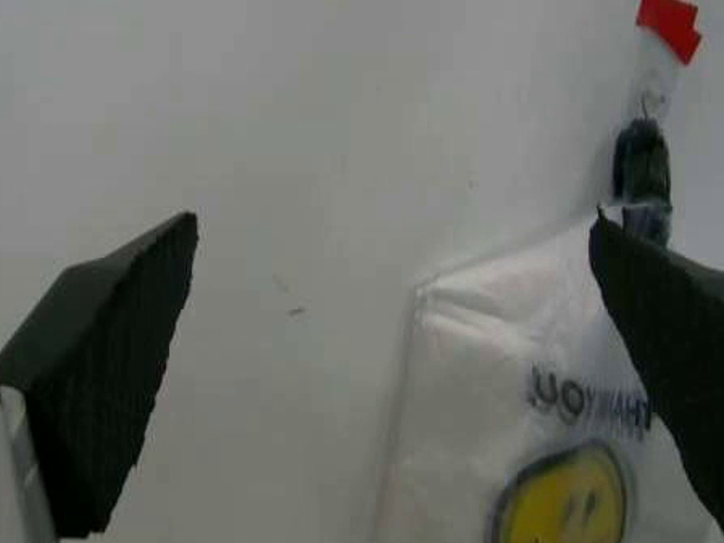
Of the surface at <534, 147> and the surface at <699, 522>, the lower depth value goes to the surface at <534, 147>.
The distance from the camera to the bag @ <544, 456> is 0.379 m.
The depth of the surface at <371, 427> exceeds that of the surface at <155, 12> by 0.092 m.
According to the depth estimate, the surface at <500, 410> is 0.384 m from the camera.
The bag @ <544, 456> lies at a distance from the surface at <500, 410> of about 0.038 m.
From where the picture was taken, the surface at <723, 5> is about 0.412 m away.
